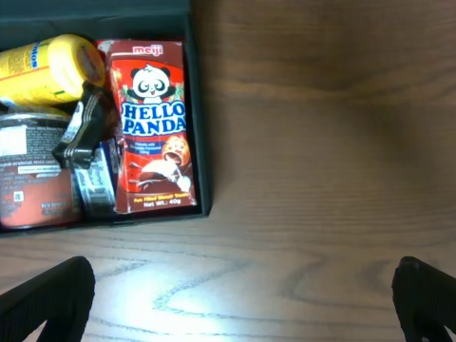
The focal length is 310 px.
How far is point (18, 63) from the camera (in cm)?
26.6
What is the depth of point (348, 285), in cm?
34.9
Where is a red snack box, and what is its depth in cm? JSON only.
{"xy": [144, 63], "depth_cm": 24.9}
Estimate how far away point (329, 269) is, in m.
0.348
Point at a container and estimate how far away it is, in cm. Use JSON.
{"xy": [37, 72], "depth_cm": 26.4}
